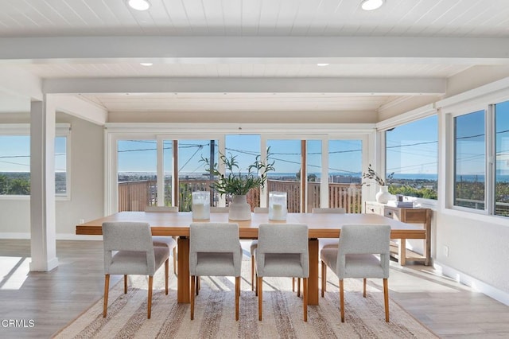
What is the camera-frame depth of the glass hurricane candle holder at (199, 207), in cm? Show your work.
Edge pixels: (201, 191), (200, 220)
Physical size parallel to the image plane: about 30.1 cm
Size in the image = sqrt((201 - 200)^2 + (220 - 191)^2) = 29 px
Focal length: about 300 px
Distance = focal length * physical size / size in the image = 300 * 30.1 / 29 = 311.4 cm
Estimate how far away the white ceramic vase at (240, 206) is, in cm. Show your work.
Edge pixels: (240, 194), (240, 221)
Physical size parallel to the image plane: about 26.7 cm
Size in the image = 221 - 194 = 27 px
Distance = focal length * physical size / size in the image = 300 * 26.7 / 27 = 296.7 cm
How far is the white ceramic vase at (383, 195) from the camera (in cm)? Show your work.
Edge pixels: (383, 185), (383, 203)
Physical size parallel to the image plane: about 28.4 cm
Size in the image = 203 - 185 = 18 px
Distance = focal length * physical size / size in the image = 300 * 28.4 / 18 = 473.3 cm
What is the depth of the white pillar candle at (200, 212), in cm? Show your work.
Edge pixels: (192, 211), (210, 211)
Physical size parallel to the image plane: about 18.0 cm
Size in the image = 210 - 192 = 18 px
Distance = focal length * physical size / size in the image = 300 * 18.0 / 18 = 300.0 cm
